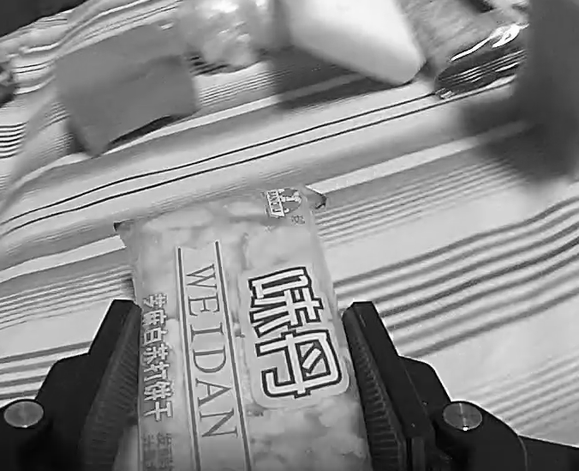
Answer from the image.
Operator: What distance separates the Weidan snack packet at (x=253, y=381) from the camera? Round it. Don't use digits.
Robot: Ten centimetres
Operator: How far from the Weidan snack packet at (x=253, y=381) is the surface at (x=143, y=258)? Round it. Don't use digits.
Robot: Four centimetres
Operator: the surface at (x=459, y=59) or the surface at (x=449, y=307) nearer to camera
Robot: The surface at (x=449, y=307)
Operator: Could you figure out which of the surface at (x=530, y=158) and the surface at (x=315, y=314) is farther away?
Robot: The surface at (x=530, y=158)
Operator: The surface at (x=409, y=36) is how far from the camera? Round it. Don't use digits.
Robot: Twenty-one centimetres
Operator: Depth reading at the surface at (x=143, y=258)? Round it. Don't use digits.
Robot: Thirteen centimetres
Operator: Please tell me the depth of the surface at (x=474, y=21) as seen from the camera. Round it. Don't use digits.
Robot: Twenty centimetres
